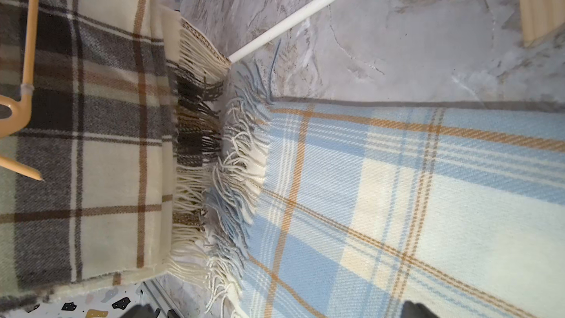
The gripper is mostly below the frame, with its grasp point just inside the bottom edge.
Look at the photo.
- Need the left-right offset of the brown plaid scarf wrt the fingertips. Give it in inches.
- Left: 7.1 inches
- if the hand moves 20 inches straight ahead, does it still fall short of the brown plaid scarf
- Nope
